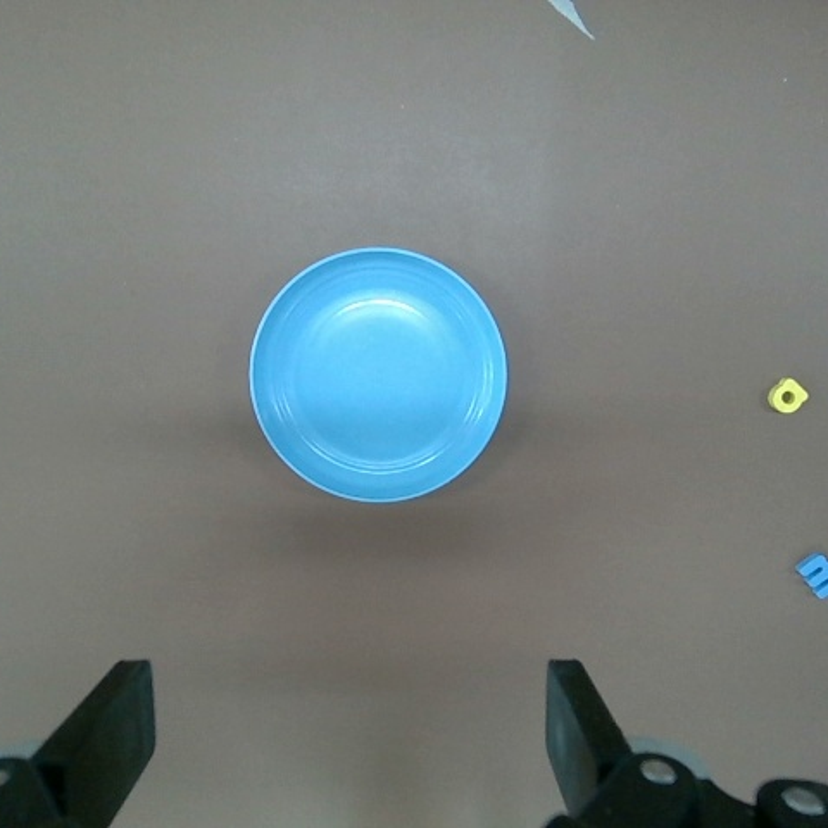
Prompt: What's the forward offset of the blue plate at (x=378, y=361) from the fingertips along the tool axis? Reply in plain English.
Response: Approx. 37.4 cm.

Prompt: How big a vertical shift, in the tool frame, aims the gripper at the blue plate? Reply in plain English.
Response: That's 7.7 cm up, gripper frame.

